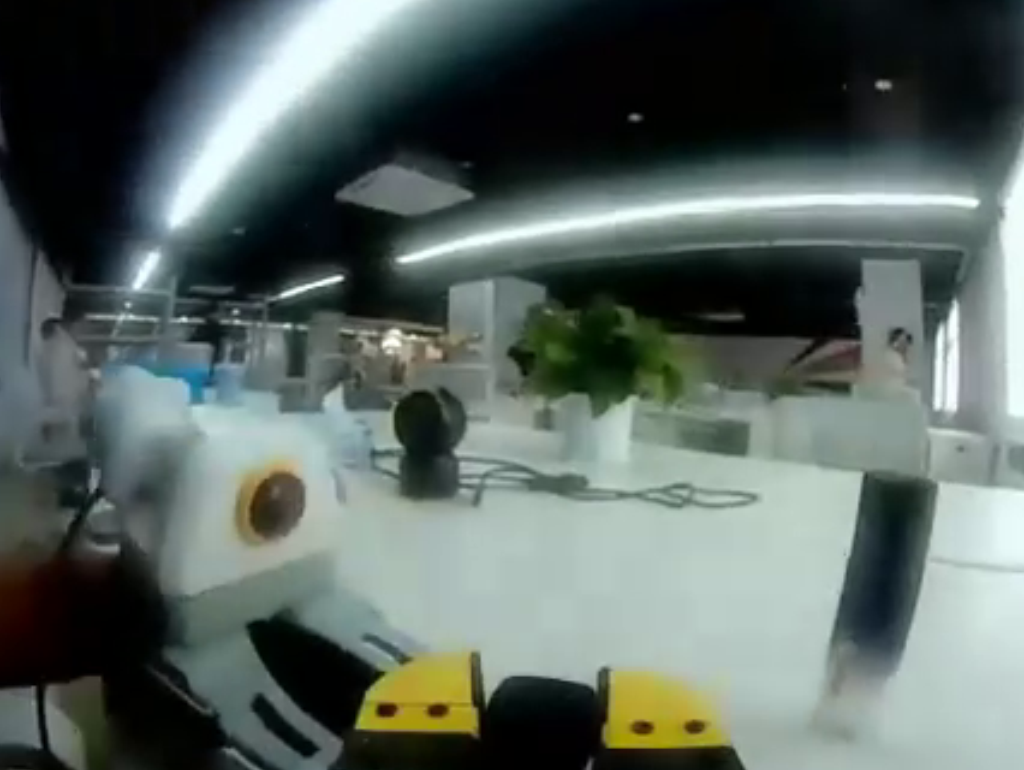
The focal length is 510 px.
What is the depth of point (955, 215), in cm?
292.1
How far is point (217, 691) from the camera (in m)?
0.103
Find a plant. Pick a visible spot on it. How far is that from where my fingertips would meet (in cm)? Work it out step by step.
Where the fingertips would meet: pixel (605, 624), depth ≈ 12.8 cm
Plant: pixel (599, 352), depth ≈ 91.9 cm
Forward = object depth − fingertip depth = 91.9 − 12.8 = 79.1 cm
Right of the fingertips ≈ 5.6 cm
Down from the fingertips ≈ -17.1 cm
Distance = √(forward² + right² + down²) = √(79.1² + 5.6² + (-17.1)²) = 81.1 cm
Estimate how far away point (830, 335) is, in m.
4.562
